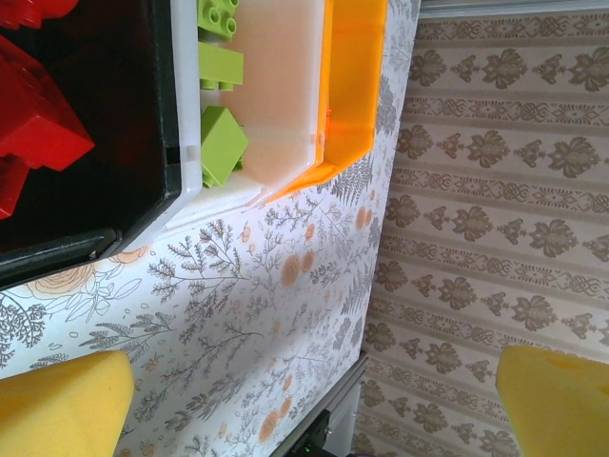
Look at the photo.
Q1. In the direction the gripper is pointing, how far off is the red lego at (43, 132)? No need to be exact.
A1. roughly 7 cm

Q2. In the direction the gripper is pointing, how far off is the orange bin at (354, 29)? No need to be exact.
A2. roughly 29 cm

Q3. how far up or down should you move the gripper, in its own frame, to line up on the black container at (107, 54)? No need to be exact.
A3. up by 7 cm

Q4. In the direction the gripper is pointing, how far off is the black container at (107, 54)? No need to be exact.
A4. roughly 9 cm

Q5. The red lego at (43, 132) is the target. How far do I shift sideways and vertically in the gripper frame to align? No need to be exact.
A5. left by 10 cm / up by 4 cm

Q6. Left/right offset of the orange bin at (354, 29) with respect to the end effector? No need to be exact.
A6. right by 4 cm

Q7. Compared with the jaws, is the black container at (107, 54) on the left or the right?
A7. left

